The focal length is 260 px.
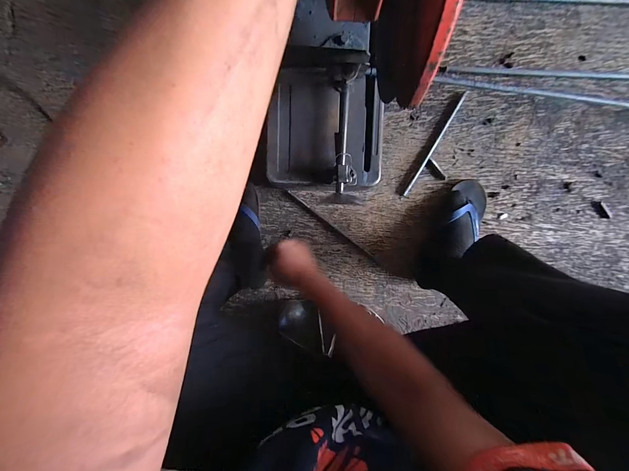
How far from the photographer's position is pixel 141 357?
0.356 ft

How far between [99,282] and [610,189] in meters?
0.97

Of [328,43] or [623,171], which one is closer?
[328,43]

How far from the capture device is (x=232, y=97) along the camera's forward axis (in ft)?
0.38

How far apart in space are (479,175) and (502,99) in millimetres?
183

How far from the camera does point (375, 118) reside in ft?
1.86

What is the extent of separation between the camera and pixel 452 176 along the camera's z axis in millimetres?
636

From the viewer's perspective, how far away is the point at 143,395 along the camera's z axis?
0.11 metres

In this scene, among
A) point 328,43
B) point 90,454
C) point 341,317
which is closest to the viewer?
point 90,454

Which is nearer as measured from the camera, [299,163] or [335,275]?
[299,163]

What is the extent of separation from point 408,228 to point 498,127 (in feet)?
1.03

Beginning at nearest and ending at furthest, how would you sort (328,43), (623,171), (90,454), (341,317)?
(90,454) → (341,317) → (328,43) → (623,171)

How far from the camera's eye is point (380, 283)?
0.67m

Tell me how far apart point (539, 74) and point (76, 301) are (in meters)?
0.89

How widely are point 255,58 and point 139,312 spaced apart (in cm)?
12.2

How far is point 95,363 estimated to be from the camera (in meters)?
0.10

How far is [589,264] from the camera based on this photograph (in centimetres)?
65.3

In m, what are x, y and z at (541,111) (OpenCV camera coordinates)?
(0.536, -0.292, 0.623)

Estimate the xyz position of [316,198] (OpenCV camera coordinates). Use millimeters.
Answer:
(6, -90, 649)

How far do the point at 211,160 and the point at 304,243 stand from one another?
549mm

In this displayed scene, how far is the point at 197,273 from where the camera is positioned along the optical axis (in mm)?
128

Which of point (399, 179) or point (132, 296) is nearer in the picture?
point (132, 296)

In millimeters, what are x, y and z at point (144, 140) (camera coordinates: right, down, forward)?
(-61, -34, 95)
